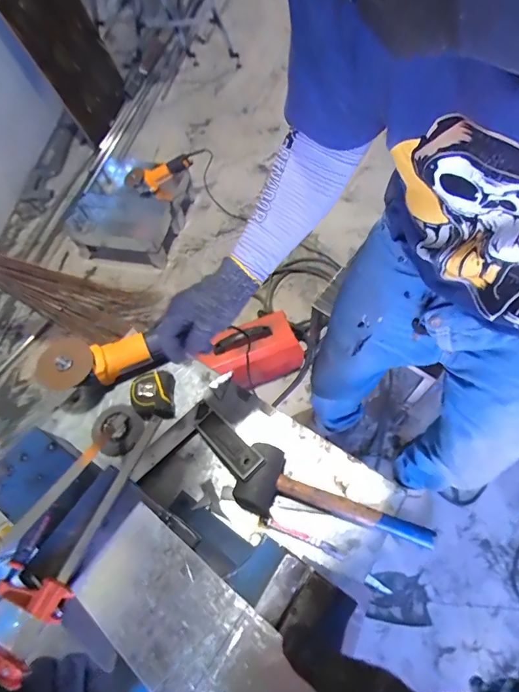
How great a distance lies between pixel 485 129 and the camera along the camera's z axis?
0.741 ft

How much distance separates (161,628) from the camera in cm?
34.8

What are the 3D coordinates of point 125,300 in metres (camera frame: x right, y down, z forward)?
(-0.522, -0.179, 1.484)

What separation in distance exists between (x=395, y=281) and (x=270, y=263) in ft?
0.699

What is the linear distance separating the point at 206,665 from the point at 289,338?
0.917 meters

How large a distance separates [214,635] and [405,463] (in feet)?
2.579

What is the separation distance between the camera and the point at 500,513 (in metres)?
1.058

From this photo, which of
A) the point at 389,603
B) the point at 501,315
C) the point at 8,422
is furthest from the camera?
the point at 8,422

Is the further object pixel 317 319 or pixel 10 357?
pixel 10 357

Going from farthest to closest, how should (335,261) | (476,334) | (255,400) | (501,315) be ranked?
(335,261)
(255,400)
(476,334)
(501,315)

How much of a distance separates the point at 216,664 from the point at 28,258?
173.7 centimetres

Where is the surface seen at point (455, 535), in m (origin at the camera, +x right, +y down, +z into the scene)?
(0.535, 0.517, 1.046)

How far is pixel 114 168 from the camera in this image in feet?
5.745

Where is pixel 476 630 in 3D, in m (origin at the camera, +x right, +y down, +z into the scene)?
(0.536, 0.705, 0.950)

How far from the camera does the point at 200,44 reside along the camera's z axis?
7.578 feet

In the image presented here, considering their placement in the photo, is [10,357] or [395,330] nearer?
[395,330]

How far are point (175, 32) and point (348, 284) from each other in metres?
2.428

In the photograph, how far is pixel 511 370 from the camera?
21.56 inches

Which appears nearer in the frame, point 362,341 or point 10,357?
point 362,341

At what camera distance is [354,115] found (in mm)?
333

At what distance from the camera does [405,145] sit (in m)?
0.301

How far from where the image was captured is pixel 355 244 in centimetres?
149.3

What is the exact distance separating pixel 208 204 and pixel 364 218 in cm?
72.3
